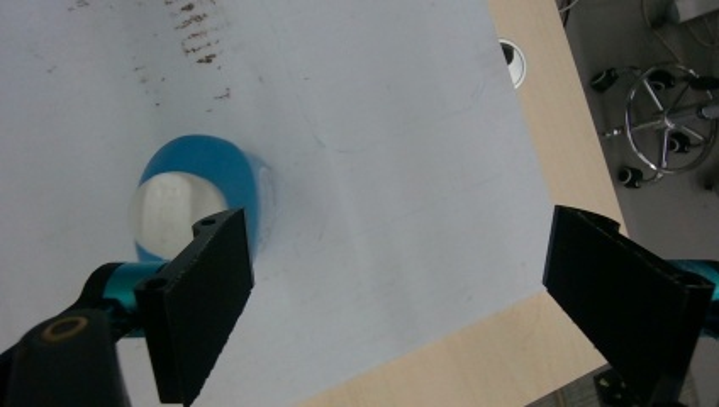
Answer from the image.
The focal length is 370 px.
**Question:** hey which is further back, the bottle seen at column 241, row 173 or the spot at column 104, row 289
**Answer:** The bottle seen at column 241, row 173.

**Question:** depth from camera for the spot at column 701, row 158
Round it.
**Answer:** Approximately 108 cm.

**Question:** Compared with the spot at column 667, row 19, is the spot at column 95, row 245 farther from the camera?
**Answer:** Nope.

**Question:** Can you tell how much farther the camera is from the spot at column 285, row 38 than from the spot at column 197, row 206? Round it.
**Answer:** Approximately 19 cm.

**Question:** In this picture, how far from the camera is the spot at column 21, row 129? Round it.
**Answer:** Approximately 29 cm.

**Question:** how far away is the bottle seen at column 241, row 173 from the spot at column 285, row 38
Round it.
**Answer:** Approximately 21 cm.

